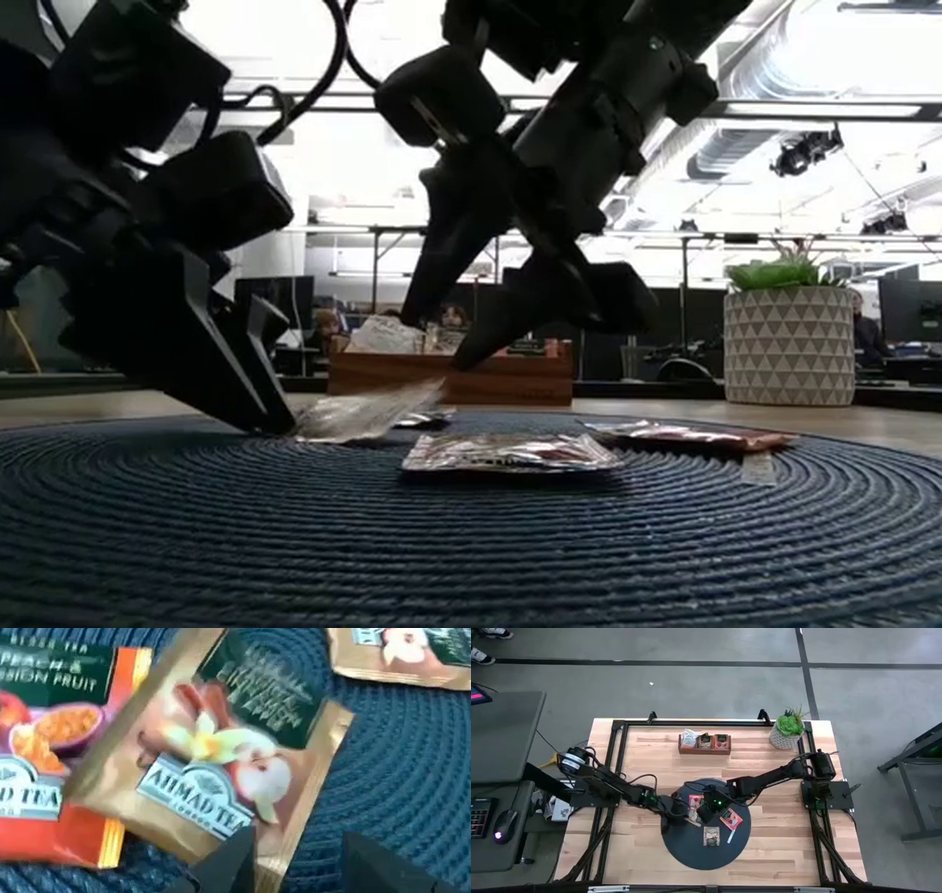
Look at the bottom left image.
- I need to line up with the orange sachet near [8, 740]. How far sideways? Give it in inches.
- left: 3.3 inches
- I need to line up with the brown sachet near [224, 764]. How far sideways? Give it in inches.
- left: 1.0 inches
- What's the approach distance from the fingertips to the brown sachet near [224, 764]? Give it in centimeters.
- 1.3 centimeters
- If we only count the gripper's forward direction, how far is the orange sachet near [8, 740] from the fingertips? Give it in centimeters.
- 0.7 centimeters
